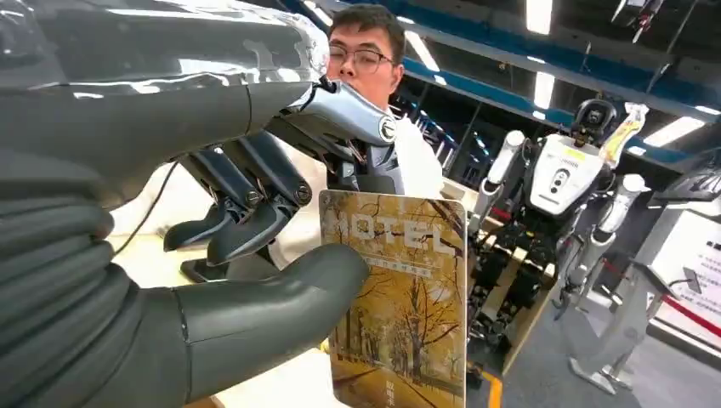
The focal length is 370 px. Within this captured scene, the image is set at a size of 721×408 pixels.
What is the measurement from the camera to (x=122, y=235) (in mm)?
467

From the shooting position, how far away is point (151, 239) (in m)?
0.490

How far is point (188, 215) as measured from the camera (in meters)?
0.587

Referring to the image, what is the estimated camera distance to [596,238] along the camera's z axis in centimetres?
135.6

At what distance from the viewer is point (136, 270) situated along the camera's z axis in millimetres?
420

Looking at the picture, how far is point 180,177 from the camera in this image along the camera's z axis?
1.792 ft
